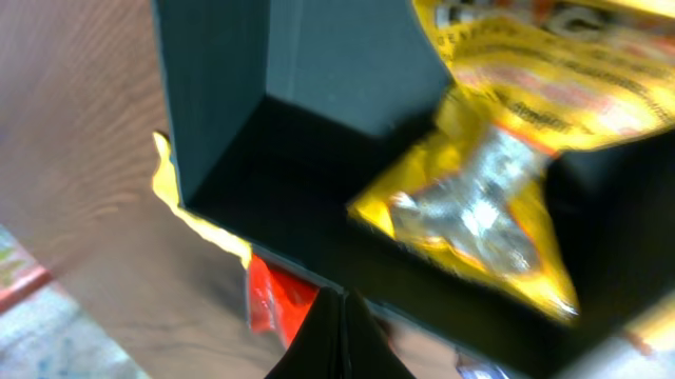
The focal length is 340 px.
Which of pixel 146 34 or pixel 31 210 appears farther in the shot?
pixel 31 210

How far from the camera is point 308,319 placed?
0.246 ft

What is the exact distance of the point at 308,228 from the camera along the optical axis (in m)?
0.18

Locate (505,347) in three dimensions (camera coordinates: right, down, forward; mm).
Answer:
(72, 68, 144)

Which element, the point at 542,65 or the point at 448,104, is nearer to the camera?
the point at 542,65

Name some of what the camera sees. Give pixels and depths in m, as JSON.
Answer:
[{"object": "yellow packet", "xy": [497, 199], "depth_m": 0.130}]

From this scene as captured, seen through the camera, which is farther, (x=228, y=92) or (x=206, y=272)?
(x=206, y=272)

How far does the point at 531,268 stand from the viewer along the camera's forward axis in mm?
129

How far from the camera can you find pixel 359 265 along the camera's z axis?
0.17m

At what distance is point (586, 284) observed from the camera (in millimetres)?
142

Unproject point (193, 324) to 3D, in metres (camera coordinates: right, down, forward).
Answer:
(-0.197, 0.192, 0.477)

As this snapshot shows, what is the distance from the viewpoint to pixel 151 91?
0.851 feet

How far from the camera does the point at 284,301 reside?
0.940 feet

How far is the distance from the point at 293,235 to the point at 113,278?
1.618 feet

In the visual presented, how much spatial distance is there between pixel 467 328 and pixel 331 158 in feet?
0.39

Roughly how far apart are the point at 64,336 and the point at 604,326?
3.076 ft

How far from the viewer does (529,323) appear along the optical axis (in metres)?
0.15

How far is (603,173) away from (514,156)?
6.1 cm
